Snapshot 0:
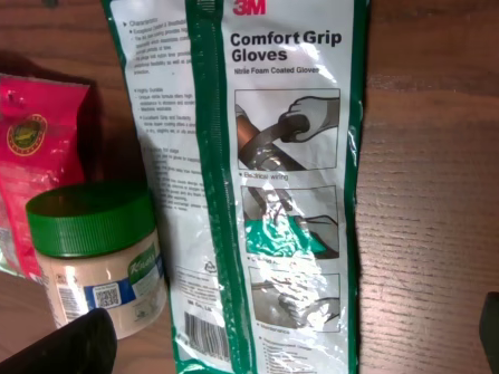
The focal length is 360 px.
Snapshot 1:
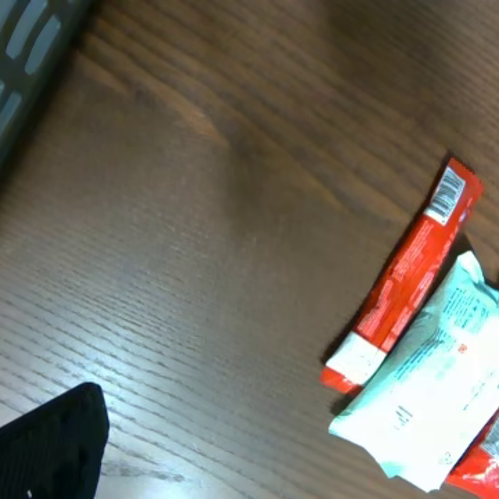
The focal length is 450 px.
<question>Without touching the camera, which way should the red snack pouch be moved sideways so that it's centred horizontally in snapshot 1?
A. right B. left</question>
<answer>B</answer>
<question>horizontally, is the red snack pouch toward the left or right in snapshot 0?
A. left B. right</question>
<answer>A</answer>
